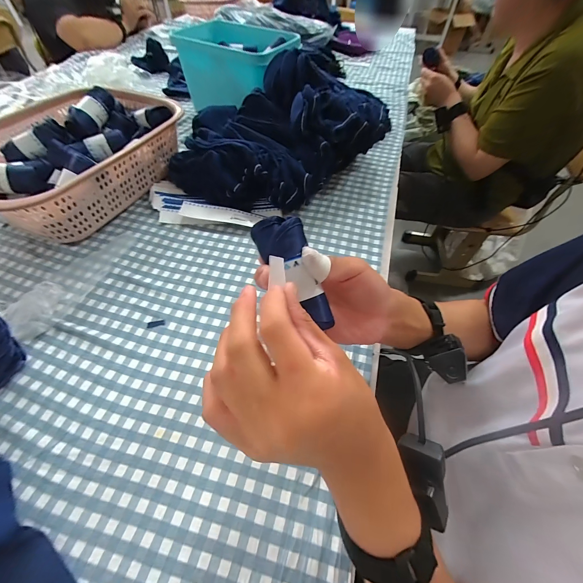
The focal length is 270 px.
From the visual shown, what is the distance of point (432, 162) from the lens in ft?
3.236

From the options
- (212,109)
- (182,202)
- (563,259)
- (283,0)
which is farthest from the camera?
(283,0)

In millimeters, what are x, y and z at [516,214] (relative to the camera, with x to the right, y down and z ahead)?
(900, -310, 1082)

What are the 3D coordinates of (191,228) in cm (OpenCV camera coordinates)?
(-17.8, -11.3, 48.2)

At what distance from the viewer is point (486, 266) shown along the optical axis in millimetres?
1295

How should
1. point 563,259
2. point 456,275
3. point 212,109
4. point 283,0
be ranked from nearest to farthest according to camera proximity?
point 563,259
point 212,109
point 283,0
point 456,275

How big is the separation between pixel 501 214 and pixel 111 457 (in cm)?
138.7

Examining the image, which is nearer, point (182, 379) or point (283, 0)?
point (182, 379)

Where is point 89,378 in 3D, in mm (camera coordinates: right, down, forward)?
(-245, 106, 328)

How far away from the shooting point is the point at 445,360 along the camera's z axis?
26.9cm

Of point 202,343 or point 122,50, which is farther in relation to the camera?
point 122,50

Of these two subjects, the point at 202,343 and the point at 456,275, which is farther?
the point at 456,275

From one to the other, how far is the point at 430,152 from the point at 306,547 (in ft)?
4.023

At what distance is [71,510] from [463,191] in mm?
1189

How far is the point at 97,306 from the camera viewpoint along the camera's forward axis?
0.387 metres

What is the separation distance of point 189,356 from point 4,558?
21.3 centimetres

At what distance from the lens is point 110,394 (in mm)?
317

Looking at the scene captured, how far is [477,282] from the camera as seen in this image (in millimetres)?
1324

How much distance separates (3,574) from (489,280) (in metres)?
1.651

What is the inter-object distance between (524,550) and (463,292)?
1359 mm

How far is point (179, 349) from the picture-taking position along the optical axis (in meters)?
0.352

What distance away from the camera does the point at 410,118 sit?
1613 mm

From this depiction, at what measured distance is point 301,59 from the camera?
0.459m
